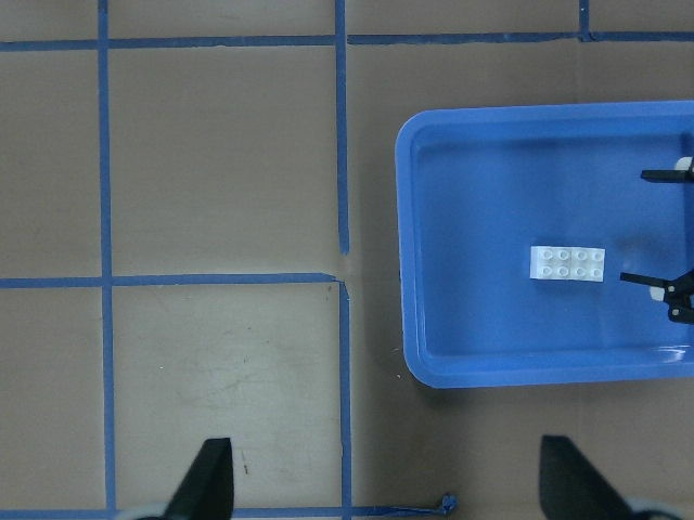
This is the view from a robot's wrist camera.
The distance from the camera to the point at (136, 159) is 51 cm.
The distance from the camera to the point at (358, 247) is 51 cm.
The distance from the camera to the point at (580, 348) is 51 cm.
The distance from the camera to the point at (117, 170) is 51 cm.
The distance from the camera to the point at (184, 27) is 51 cm.
